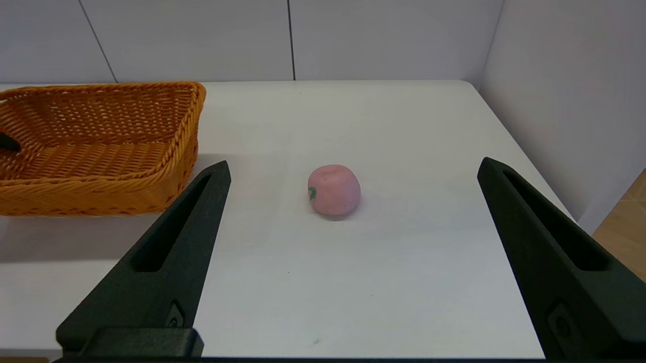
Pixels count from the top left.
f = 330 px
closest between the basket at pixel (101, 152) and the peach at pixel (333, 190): peach
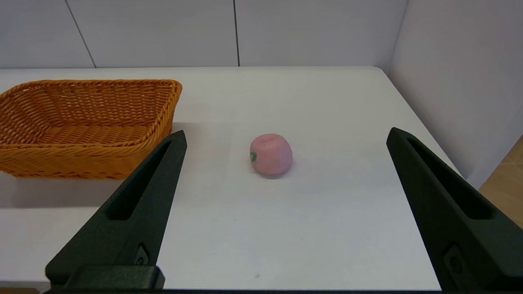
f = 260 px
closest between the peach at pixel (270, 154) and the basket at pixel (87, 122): peach
